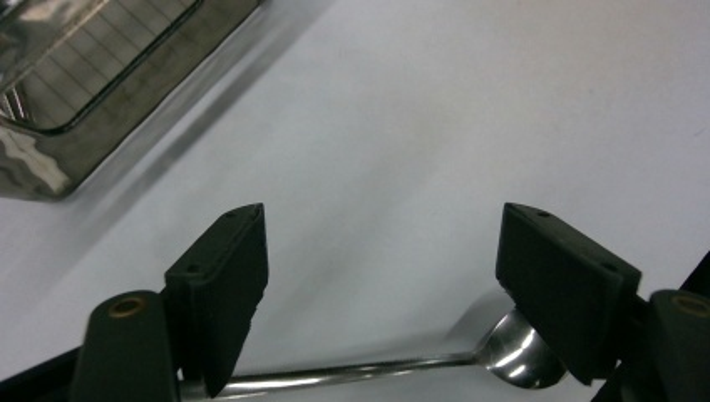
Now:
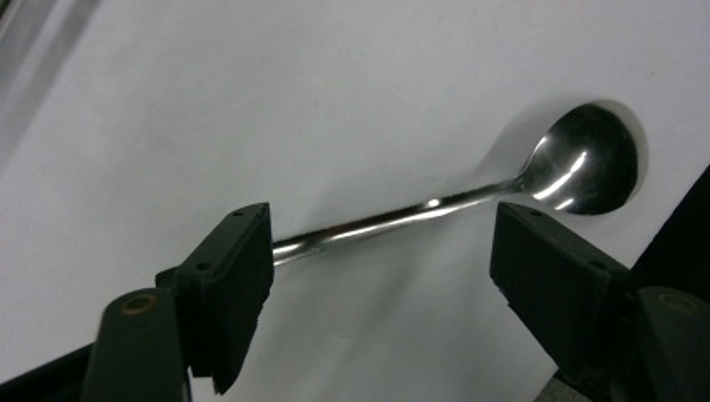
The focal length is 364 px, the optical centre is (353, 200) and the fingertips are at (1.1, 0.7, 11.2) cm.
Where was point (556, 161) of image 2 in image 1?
[509, 341]
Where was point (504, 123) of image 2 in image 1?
[473, 301]
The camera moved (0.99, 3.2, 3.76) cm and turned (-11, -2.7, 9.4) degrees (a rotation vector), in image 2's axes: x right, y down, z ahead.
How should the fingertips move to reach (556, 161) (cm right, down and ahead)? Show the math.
Match in image 1: (509, 341)
Lens distortion: small
With the camera's turn undone = (509, 341) rotated by (11, 2.7, -9.4) degrees = (537, 240)
Disparity in y = 240 − 161 = 79 px
Pixels from centre = 240 − 200 = 40 px
Depth = (focal length × move down − pixels from centre × move ahead) / disparity = (364 × 3.2 − 40 × 3.76) / 79 = (1164.8 − 150.4) / 79 = 1014.4 / 79 = 12.8 cm
Right of the camera = (x − centre x) × depth / focal length = (556 − 353) × 12.8 / 364 = 7.1 cm
Down from the camera = (y − centre y) × depth / focal length = (161 − 200) × 12.8 / 364 = -1.4 cm
Offset = (right, down, depth) − fingertips = (7.1, -1.4, 12.8) − (1.1, 0.7, 11.2) = (6.0, -2.1, 1.6) cm
Between the fingers? no
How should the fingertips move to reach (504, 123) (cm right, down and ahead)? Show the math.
Match in image 1: (473, 301)
Lens distortion: small
With the camera's turn undone = (473, 301) rotated by (11, 2.7, -9.4) degrees = (498, 208)
Disparity in y = 208 − 123 = 85 px
Pixels from centre = 208 − 200 = 8 px
Depth = (focal length × move down − pixels from centre × move ahead) / disparity = (364 × 3.2 − 8 × 3.76) / 85 = (1164.8 − 30.08) / 85 = 1134.72 / 85 = 13.3 cm
Right of the camera = (x − centre x) × depth / focal length = (504 − 353) × 13.3 / 364 = 5.5 cm
Down from the camera = (y − centre y) × depth / focal length = (123 − 200) × 13.3 / 364 = -2.8 cm
Offset = (right, down, depth) − fingertips = (5.5, -2.8, 13.3) − (1.1, 0.7, 11.2) = (4.4, -3.5, 2.1) cm
Between the fingers? no
